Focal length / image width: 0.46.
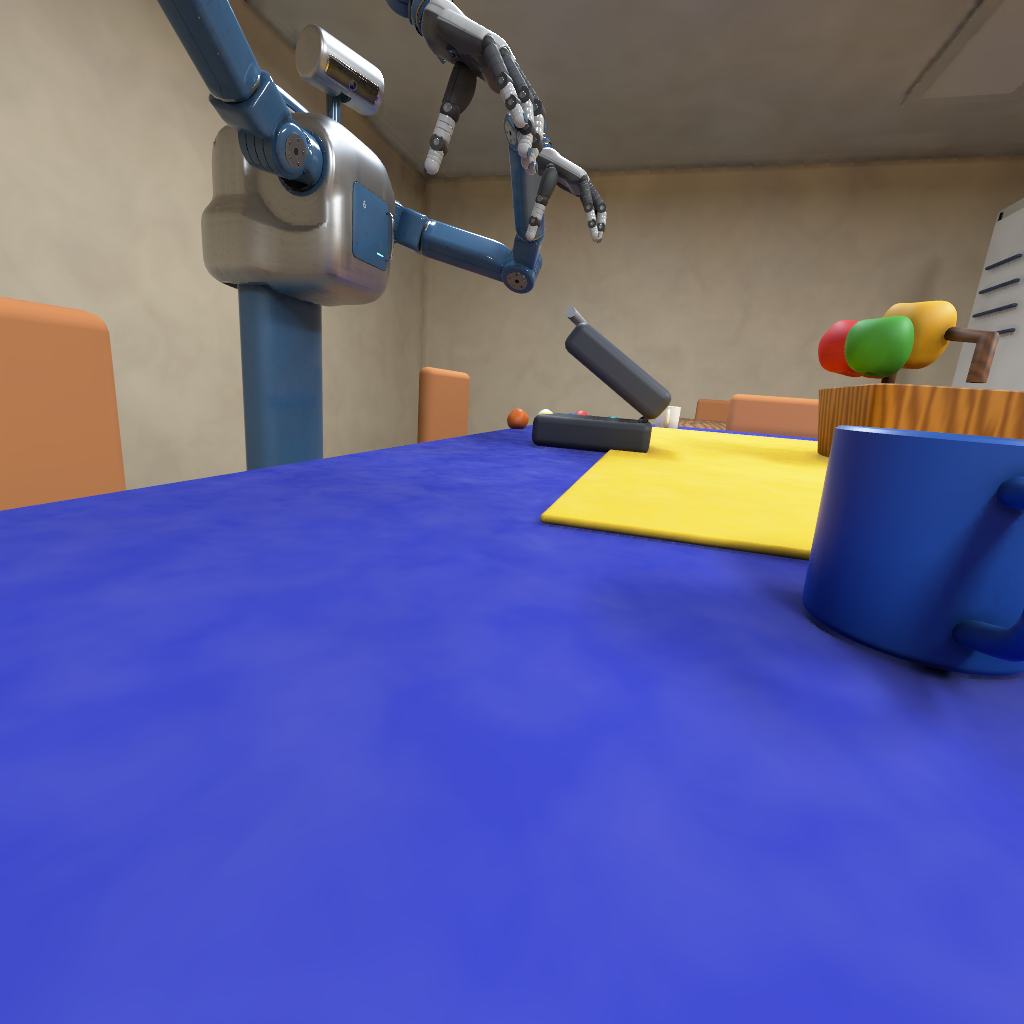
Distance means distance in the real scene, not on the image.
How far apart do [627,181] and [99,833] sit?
5.99 metres

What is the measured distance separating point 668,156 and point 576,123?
99.9 centimetres

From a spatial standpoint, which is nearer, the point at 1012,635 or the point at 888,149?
the point at 1012,635

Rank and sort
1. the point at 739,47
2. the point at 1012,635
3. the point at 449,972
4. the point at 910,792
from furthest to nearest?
the point at 739,47 > the point at 1012,635 > the point at 910,792 > the point at 449,972

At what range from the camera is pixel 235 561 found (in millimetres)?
257

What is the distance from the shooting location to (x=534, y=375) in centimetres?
556.6

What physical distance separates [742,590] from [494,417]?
564.6 centimetres

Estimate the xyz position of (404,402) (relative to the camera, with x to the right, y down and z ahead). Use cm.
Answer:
(-121.9, -124.1, 565.2)

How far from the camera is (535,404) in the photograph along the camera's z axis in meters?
5.63

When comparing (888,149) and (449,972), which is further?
(888,149)

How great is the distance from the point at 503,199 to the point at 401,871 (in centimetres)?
618.8

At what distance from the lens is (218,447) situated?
330.7 centimetres

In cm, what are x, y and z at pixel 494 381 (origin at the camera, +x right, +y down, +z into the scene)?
(-20.0, -149.3, 570.5)

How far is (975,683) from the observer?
0.626 ft

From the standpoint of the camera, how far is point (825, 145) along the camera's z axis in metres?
4.19

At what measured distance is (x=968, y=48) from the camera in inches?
114.60

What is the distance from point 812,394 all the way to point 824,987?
571.2cm

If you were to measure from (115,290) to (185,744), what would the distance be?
334.9cm

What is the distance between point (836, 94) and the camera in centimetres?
351.8

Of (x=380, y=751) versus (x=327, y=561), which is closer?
(x=380, y=751)

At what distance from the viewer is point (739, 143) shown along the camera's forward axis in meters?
4.26

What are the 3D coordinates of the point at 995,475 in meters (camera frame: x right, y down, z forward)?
(0.171, -0.013, 0.177)

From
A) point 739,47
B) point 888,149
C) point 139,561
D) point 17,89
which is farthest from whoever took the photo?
point 888,149
